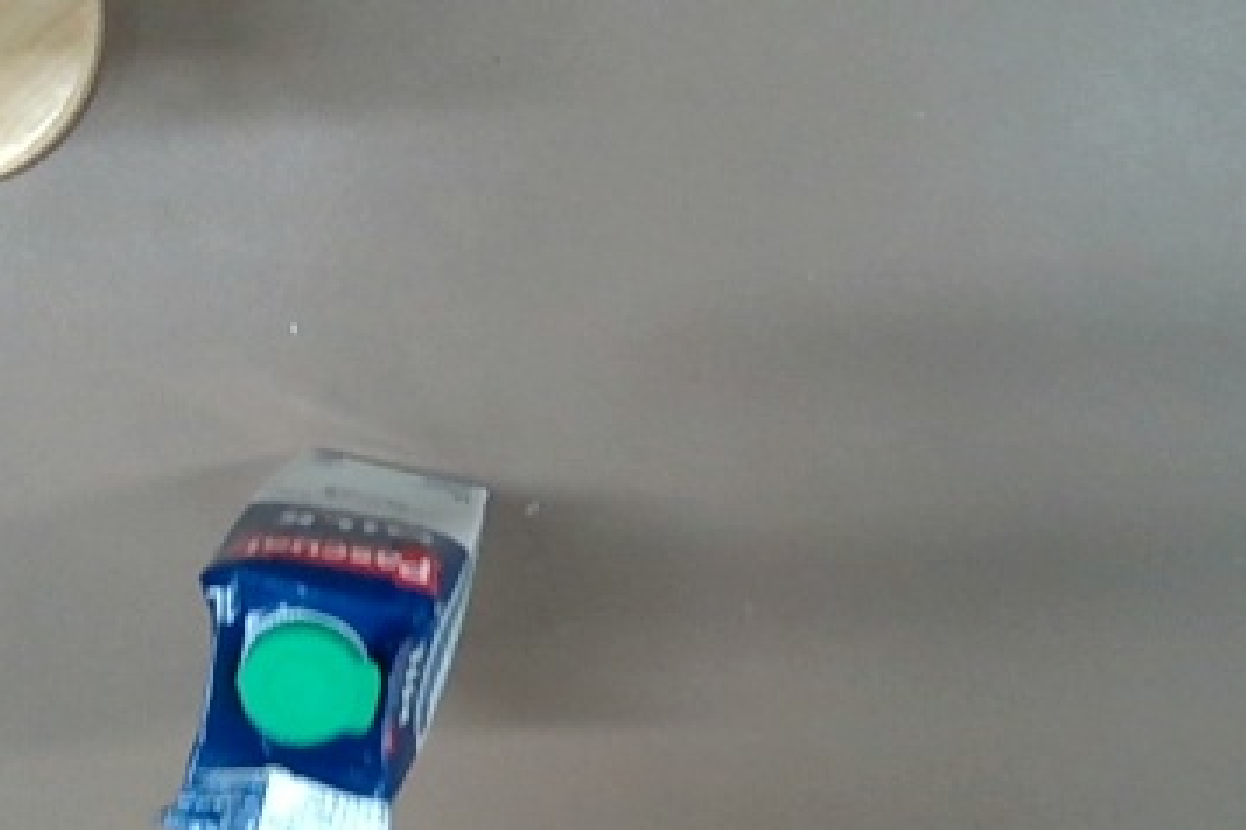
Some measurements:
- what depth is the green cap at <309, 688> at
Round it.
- It's 0.34 m away.
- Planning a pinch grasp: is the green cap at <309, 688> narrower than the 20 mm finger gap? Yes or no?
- No.
